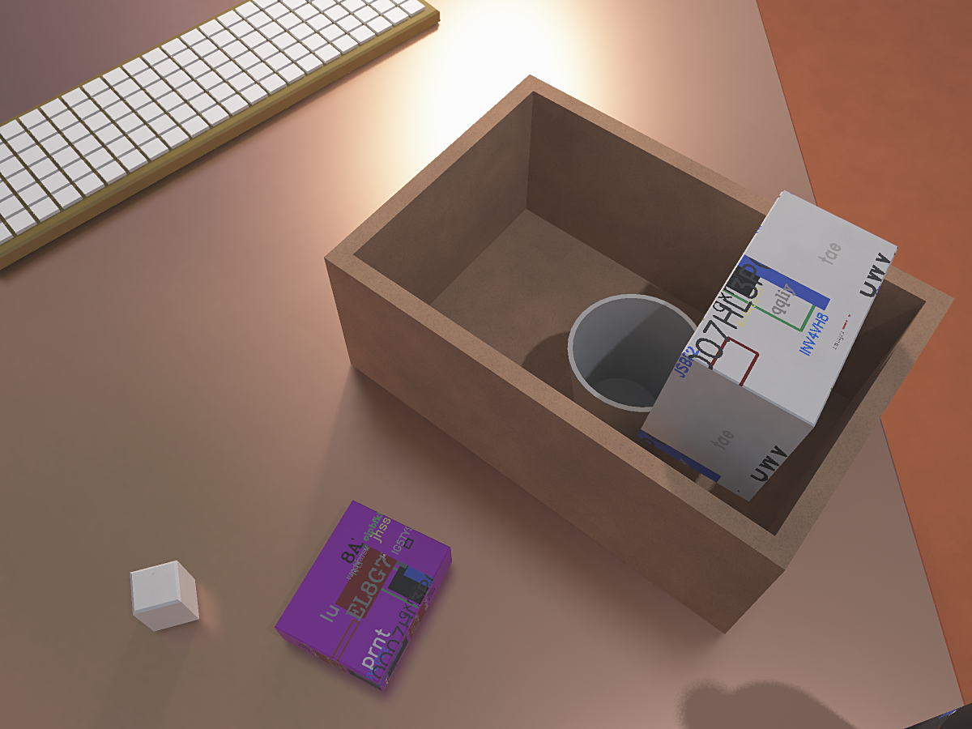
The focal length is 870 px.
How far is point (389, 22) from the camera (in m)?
0.776
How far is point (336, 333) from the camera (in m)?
0.620
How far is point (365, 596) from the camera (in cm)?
49.4
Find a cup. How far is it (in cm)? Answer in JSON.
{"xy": [625, 357], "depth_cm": 57.7}
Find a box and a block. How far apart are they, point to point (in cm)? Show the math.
Box: at (769, 347), depth ≈ 41.5 cm
Block: at (164, 595), depth ≈ 48.3 cm
Offset in the image plane ≈ 34.4 cm
Depth offset = 48.3 − 41.5 = 6.8 cm
Total distance = √(offset in the image plane² + depth offset²) = √(34.4² + 6.8²) = 35.1 cm
